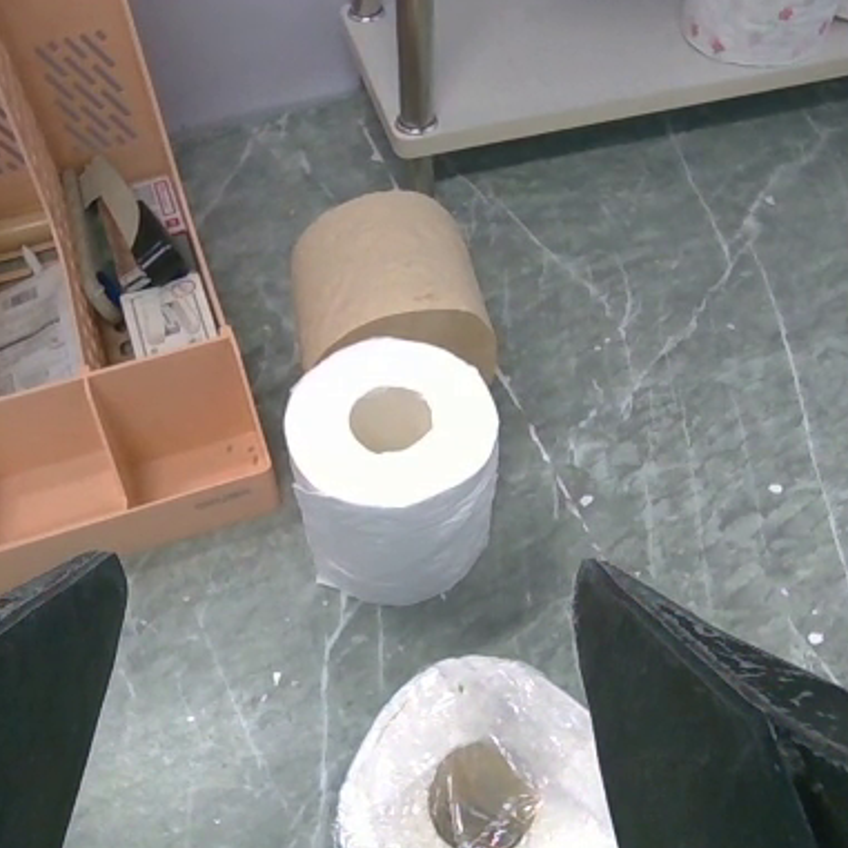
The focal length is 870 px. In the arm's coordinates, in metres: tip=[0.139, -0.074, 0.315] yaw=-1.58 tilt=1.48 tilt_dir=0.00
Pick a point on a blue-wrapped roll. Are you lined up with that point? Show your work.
Blue-wrapped roll: pixel (479, 846)
Going straight down, the gripper lands at: (411, 841)
Offset right in the image ≈ 0.024 m
Offset up in the image ≈ -0.002 m
Image right, in the arm's axes = (cos(yaw), sin(yaw)) = (cos(-1.58), sin(-1.58)) = (-0.009, -1.000)
Image up, in the arm's axes = (-sin(yaw), cos(yaw)) = (1.000, -0.009)
Move = offset right * image right + offset up * image up = 0.024 * (-0.009, -1.000) + (-0.002) * (1.000, -0.009) = (-0.002, -0.024) m
New position = tip + move = (0.139, -0.074) + (-0.002, -0.024) = (0.137, -0.098) m
Length of the move = sqrt((-0.002)^2 + (-0.024)^2) = 0.024 m
Lined up (within 0.02 m)? 0.024 >= 0.02, so no
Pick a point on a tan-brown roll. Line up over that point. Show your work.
Tan-brown roll: pixel (383, 279)
Going straight down, the gripper lands at: (411, 841)
Offset right in the image ≈ -0.014 m
Offset up in the image ≈ 0.293 m
Image right, in the arm's axes = (cos(yaw), sin(yaw)) = (cos(-1.58), sin(-1.58)) = (-0.009, -1.000)
Image up, in the arm's axes = (-sin(yaw), cos(yaw)) = (1.000, -0.009)
Move = offset right * image right + offset up * image up = -0.014 * (-0.009, -1.000) + 0.293 * (1.000, -0.009) = (0.293, 0.011) m
New position = tip + move = (0.139, -0.074) + (0.293, 0.011) = (0.432, -0.063) m
Length of the move = sqrt(0.293^2 + 0.011^2) = 0.293 m
Lined up before the move (within 0.02 m)? 0.293 >= 0.02, so no
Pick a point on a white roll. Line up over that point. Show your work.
White roll: pixel (390, 466)
Going straight down, the gripper lands at: (411, 841)
Offset right in the image ≈ -0.009 m
Offset up in the image ≈ 0.169 m
Image right, in the arm's axes = (cos(yaw), sin(yaw)) = (cos(-1.58), sin(-1.58)) = (-0.009, -1.000)
Image up, in the arm's axes = (-sin(yaw), cos(yaw)) = (1.000, -0.009)
Move = offset right * image right + offset up * image up = -0.009 * (-0.009, -1.000) + 0.169 * (1.000, -0.009) = (0.169, 0.007) m
New position = tip + move = (0.139, -0.074) + (0.169, 0.007) = (0.308, -0.067) m
Length of the move = sqrt(0.169^2 + 0.007^2) = 0.169 m
Lined up before the move (within 0.02 m)? 0.169 >= 0.02, so no
